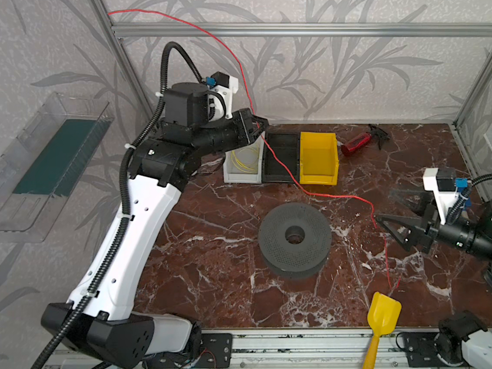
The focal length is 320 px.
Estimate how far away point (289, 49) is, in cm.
104.3
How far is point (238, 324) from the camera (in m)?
0.794
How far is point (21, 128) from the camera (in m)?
0.670
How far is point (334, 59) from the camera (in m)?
1.083
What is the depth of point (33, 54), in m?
0.705
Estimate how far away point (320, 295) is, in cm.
83.7
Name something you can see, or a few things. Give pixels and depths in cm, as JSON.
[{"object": "grey cable spool", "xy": [280, 256], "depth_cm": 83.7}, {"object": "red black spray bottle", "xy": [353, 143], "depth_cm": 112.6}]
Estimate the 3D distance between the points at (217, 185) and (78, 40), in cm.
56.1
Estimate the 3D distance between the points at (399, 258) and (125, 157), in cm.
75.6
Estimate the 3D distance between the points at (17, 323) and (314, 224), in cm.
69.3
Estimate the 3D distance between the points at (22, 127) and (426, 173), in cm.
80.9
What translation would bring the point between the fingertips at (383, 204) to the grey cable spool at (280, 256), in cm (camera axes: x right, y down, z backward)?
-20.8, 17.3, -22.2
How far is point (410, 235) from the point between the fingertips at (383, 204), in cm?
8.1
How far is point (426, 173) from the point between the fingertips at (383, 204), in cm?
11.4
